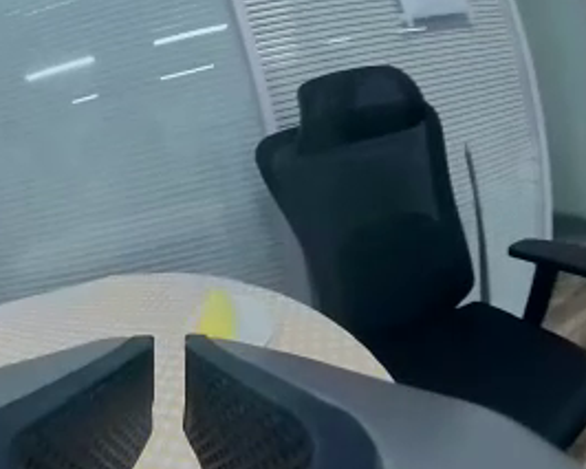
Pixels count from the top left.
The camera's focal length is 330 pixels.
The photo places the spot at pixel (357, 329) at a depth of 91 cm.
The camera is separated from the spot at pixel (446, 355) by 81 cm.
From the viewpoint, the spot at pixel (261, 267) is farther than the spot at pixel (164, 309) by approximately 42 cm.
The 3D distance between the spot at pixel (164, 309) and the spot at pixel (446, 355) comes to 65 cm.
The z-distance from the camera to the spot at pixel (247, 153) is 89 cm.
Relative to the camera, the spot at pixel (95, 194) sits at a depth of 78 cm.
